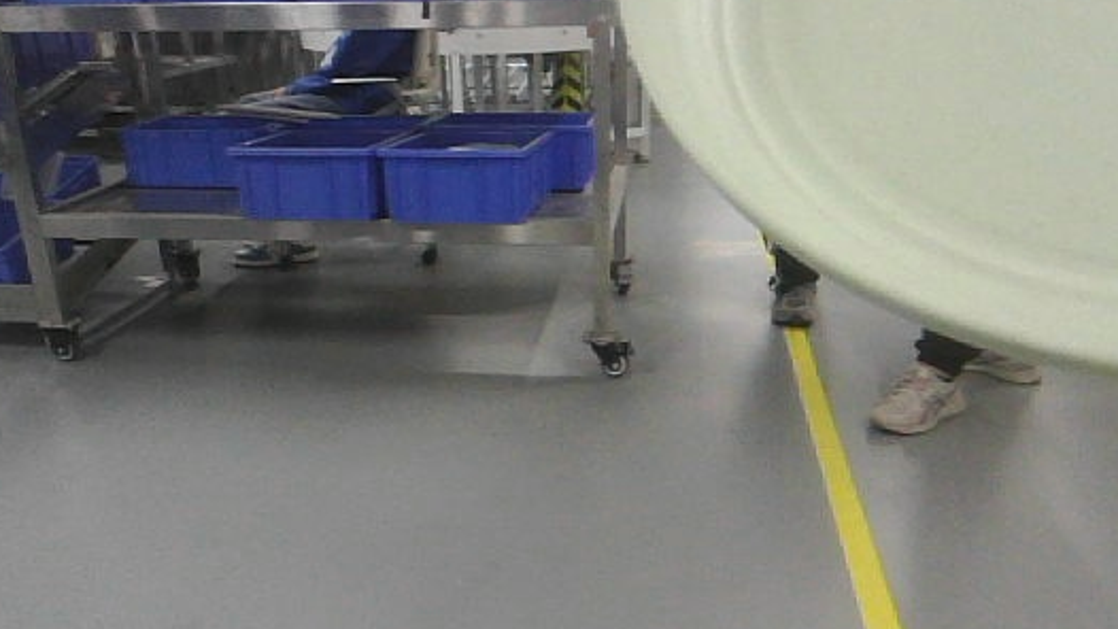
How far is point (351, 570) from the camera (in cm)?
183.1
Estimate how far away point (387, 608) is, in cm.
173.4
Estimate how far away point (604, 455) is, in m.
2.227
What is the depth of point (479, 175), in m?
2.465
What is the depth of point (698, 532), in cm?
192.4
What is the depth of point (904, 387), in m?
2.257
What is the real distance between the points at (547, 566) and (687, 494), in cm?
35.4
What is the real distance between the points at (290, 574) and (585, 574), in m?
0.513
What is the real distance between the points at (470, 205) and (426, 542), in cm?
92.8
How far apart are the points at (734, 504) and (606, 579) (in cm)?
32.9
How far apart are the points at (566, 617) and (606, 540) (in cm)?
23.8
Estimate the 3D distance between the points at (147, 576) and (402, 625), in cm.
51.6
